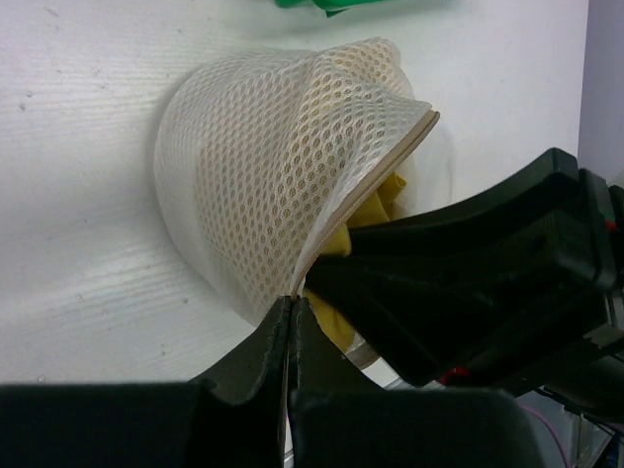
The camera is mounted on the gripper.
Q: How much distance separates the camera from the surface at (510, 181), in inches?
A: Looks like 6.3 inches.
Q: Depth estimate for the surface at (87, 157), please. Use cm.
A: I'd estimate 21.1 centimeters.
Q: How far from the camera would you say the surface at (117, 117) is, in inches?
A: Roughly 8.5 inches from the viewpoint.
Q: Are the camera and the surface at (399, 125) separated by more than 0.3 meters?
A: no
